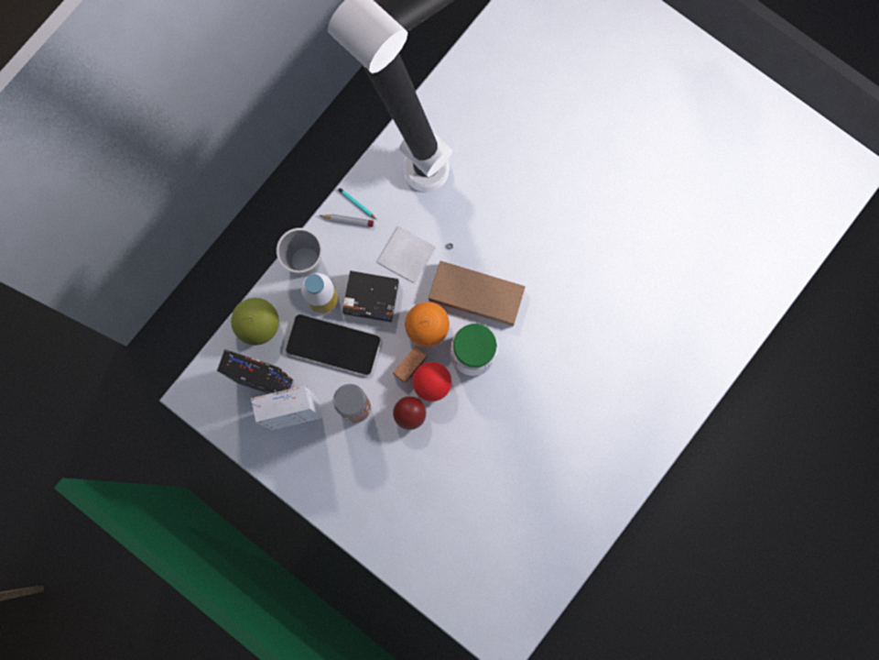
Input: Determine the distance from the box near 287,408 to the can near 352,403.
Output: 0.11 meters
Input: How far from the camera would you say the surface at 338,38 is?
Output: 1.21 meters
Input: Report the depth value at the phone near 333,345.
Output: 1.85 meters
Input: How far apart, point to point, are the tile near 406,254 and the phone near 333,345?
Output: 0.20 meters
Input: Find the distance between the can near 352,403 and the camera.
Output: 1.71 meters
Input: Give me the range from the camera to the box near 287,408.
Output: 1.67 meters
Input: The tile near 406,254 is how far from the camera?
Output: 1.89 meters
